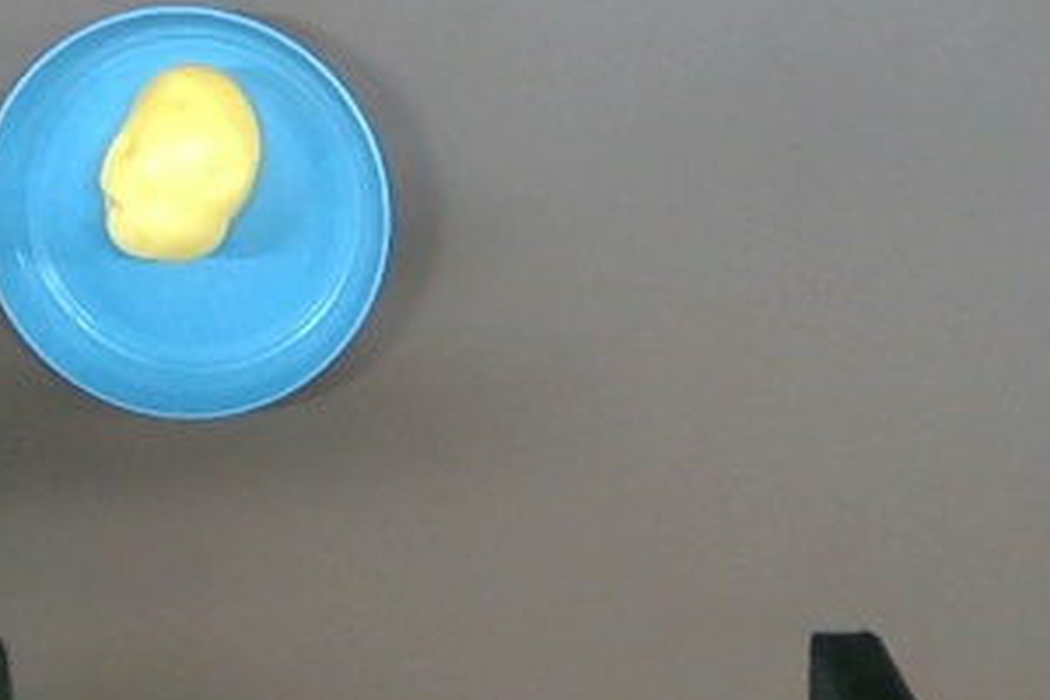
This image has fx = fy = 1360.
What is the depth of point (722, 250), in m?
0.667
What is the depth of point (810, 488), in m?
0.683
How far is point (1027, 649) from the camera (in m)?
0.692
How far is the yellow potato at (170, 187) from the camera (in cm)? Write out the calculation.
True span: about 9.1 cm
Edge pixels: (134, 253), (231, 79)
Apparent span = sqrt((231 - 134)^2 + (253 - 79)^2) = 199 px
Distance from the camera = focal length * true span / apparent span = 1360 * 9.1 / 199 = 62.2 cm
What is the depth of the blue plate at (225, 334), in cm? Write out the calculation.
True span: about 19.8 cm
Edge pixels: (183, 8), (183, 418)
Apparent span = 418 - 8 = 410 px
Distance from the camera = focal length * true span / apparent span = 1360 * 19.8 / 410 = 65.7 cm
